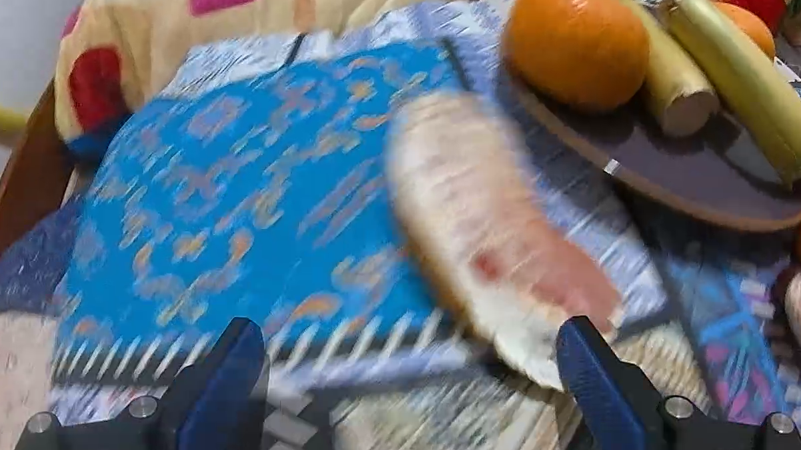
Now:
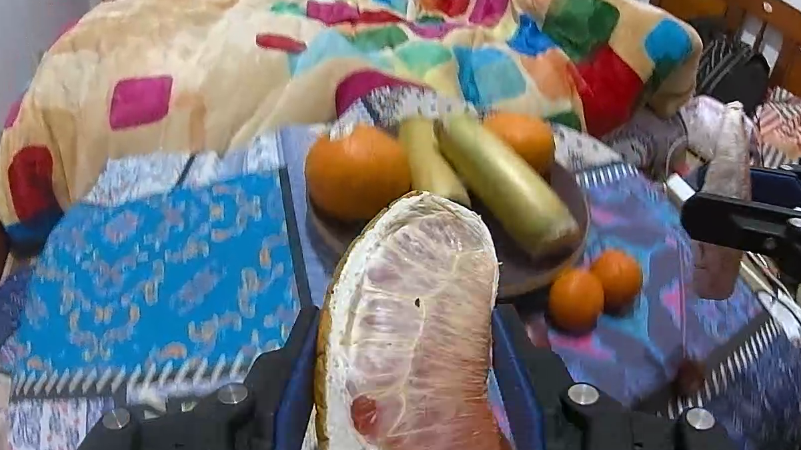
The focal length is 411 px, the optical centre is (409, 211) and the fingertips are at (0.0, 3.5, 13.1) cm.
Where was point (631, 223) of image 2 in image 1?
out of view
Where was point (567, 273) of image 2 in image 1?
out of view
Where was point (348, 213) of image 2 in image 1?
[579, 94]
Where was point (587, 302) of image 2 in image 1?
out of view
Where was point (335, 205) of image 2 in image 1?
[561, 81]
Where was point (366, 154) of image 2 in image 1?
[609, 11]
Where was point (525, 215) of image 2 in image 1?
[793, 127]
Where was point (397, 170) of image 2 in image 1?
[640, 45]
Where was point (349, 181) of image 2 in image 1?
[591, 46]
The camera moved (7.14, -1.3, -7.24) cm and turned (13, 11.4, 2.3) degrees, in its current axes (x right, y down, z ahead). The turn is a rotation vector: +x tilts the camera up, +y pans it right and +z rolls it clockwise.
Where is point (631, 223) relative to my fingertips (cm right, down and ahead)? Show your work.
In image 1: out of view, so can't triangulate
Estimated depth: about 29.6 cm
Right of the camera: about 17.9 cm
Down from the camera: about 0.9 cm
Offset = (right, down, depth) - fingertips = (17.9, 0.9, 29.6) - (0.0, 3.5, 13.1) = (17.9, -2.6, 16.5) cm
Between the fingers? no
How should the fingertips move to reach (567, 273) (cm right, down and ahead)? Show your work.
In image 1: out of view, so can't triangulate
Estimated depth: about 21.7 cm
Right of the camera: about 8.9 cm
Down from the camera: about 3.5 cm
Offset = (right, down, depth) - fingertips = (8.9, 3.5, 21.7) - (0.0, 3.5, 13.1) = (8.9, 0.0, 8.6) cm
Between the fingers? no
